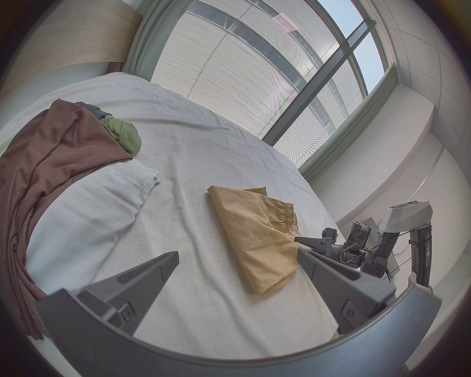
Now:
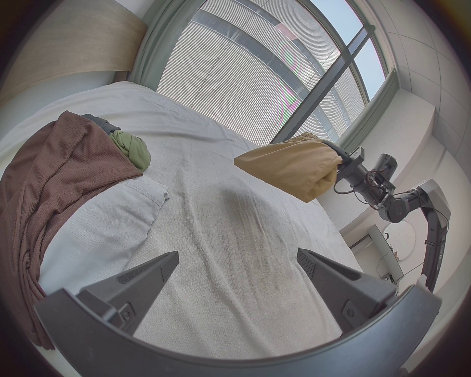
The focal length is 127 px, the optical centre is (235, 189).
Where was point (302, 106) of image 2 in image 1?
[299, 98]
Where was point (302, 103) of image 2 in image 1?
[299, 95]
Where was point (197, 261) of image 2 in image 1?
[187, 246]
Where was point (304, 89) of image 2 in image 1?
[302, 81]
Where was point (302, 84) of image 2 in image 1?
[300, 77]
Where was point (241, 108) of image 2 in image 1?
[237, 98]
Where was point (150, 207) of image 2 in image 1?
[139, 190]
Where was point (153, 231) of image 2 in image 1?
[141, 215]
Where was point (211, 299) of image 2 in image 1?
[201, 287]
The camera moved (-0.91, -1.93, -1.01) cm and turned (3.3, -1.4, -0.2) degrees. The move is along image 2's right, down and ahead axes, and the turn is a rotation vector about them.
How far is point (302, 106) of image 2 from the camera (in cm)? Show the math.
Match in image 1: (299, 98)
Lens distortion: too large to triangulate
Depth by eye ~ 116.2 cm
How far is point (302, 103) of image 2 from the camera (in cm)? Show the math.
Match in image 1: (299, 95)
Lens distortion: too large to triangulate
Depth by eye ~ 115.8 cm
